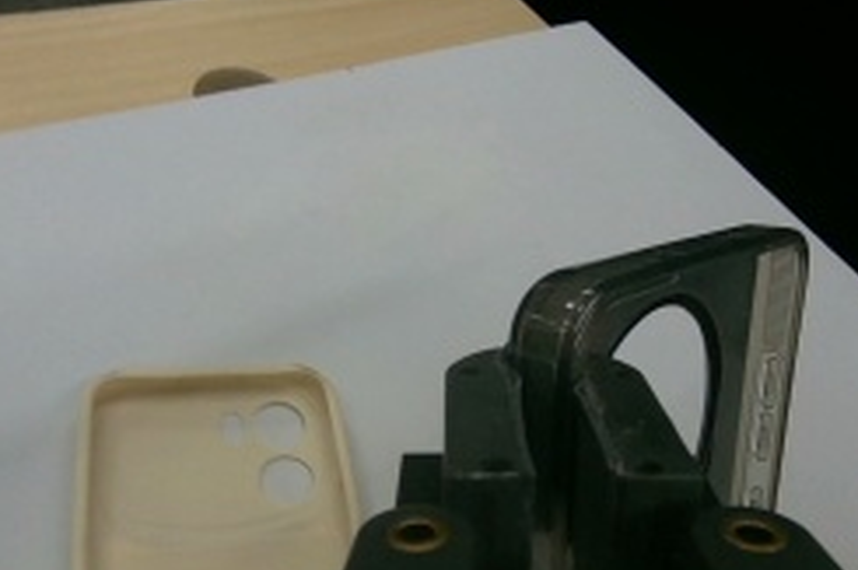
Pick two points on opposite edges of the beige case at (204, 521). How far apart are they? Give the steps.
True span ≈ 8.3 cm
Endpoints: (76, 527), (359, 514)
Span in the image = √((359 − 76)² + (527 − 514)²) = 283 px
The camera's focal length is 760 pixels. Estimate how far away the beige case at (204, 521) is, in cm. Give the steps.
Depth = focal length × true span / span in the image = 760 × 8.3 / 283 = 22.3 cm
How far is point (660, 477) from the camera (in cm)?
7.6
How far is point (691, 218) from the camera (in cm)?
41.6
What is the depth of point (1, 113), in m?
0.326
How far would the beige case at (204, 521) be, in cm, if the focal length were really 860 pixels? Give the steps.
Depth = focal length × true span / span in the image = 860 × 8.3 / 283 = 25.2 cm
